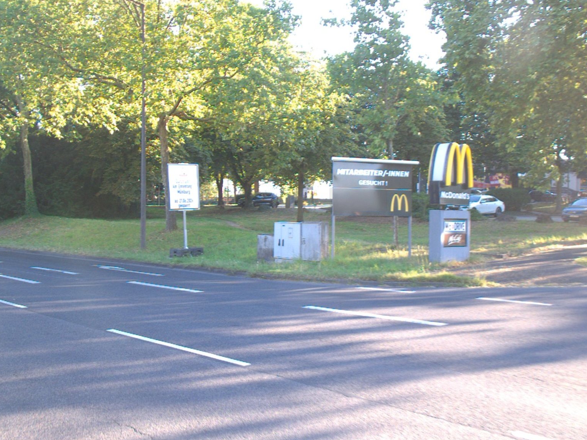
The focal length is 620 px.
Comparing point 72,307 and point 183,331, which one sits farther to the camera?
point 72,307

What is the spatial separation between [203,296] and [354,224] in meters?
26.1

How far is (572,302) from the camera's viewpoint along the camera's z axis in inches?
461

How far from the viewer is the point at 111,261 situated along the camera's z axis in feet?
75.7

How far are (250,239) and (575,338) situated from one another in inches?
706

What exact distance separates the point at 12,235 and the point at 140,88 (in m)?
16.3

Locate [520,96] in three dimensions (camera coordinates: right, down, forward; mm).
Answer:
(8282, -4304, 22816)

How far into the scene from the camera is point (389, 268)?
16.1 metres

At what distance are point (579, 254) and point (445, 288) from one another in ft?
27.2

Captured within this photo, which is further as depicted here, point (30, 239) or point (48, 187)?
point (48, 187)

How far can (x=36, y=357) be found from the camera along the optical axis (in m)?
7.01

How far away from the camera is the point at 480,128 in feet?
185

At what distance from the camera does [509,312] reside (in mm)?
10376

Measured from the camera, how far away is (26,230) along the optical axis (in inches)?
1476

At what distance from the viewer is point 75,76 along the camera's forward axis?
32.2 metres

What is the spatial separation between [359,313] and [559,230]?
70.5 feet

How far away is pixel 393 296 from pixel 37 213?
114 ft

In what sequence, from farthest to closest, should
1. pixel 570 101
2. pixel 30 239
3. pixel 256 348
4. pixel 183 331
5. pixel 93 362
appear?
pixel 30 239 > pixel 570 101 > pixel 183 331 > pixel 256 348 > pixel 93 362

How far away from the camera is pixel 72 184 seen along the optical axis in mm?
43810

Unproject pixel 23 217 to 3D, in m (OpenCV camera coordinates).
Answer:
(-18.31, -0.13, 41.20)

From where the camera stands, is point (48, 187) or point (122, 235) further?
point (48, 187)

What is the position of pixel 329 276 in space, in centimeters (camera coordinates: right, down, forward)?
(93, 140, 1607)

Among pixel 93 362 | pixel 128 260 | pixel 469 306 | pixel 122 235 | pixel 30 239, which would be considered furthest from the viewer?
pixel 30 239
